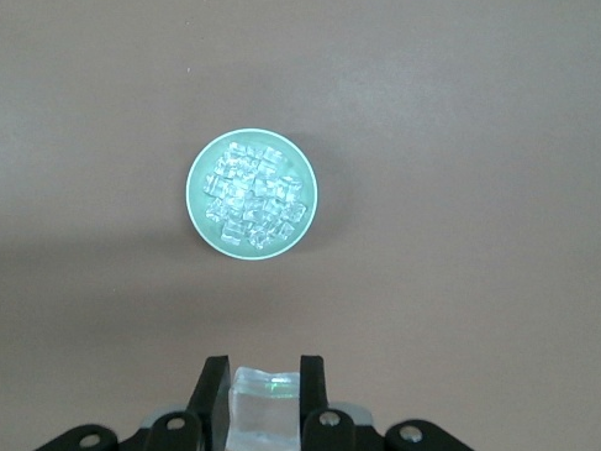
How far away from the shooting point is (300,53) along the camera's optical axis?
51.6cm

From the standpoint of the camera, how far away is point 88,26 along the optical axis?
0.511 m

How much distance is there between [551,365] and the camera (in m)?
0.571

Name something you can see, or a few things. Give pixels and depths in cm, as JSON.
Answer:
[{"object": "green bowl", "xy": [198, 215], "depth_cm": 50.2}, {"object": "ice cube", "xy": [263, 407], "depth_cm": 15.8}]

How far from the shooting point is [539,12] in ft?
1.668

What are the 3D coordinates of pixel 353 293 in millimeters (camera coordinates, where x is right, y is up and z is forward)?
(61, -78, 557)

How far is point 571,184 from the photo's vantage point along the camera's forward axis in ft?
1.761

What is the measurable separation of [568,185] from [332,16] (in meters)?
0.324

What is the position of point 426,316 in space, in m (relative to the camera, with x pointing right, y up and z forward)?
(0.147, -0.106, 0.562)

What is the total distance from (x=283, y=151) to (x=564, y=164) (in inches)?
12.44

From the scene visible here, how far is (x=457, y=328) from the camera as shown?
564mm

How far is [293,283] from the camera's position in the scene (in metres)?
0.556

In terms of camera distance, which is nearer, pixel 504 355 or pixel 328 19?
pixel 328 19

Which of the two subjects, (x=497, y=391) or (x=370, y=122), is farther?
(x=497, y=391)

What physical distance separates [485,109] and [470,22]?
0.095m

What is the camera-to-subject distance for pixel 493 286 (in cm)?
55.6

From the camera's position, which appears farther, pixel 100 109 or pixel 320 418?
pixel 100 109

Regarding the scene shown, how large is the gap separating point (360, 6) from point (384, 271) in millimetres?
294
